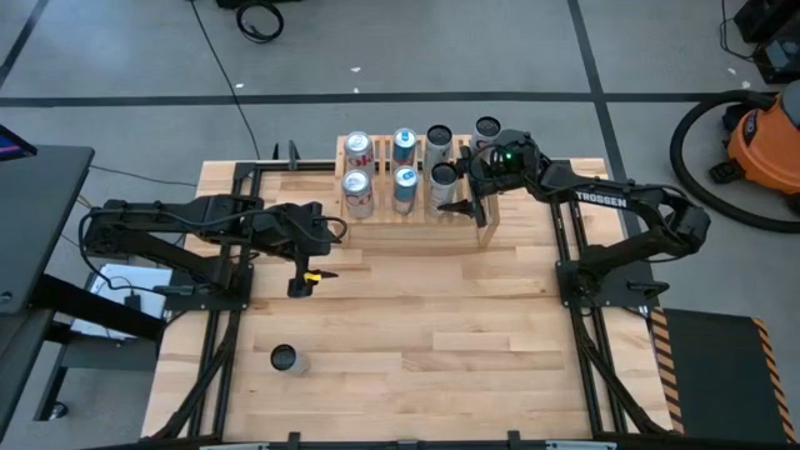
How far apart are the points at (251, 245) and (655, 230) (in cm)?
68.9
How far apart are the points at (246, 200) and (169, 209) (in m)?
0.122
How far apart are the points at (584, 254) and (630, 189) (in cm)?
25.9
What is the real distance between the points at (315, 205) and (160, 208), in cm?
25.4
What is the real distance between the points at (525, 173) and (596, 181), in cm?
13.1
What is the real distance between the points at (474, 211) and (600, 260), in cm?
31.1
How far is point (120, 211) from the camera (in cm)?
64.1
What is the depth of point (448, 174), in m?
0.895
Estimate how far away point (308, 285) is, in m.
0.706
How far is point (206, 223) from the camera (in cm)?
60.9
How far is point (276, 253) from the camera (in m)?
0.695
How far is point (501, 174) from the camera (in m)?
0.843
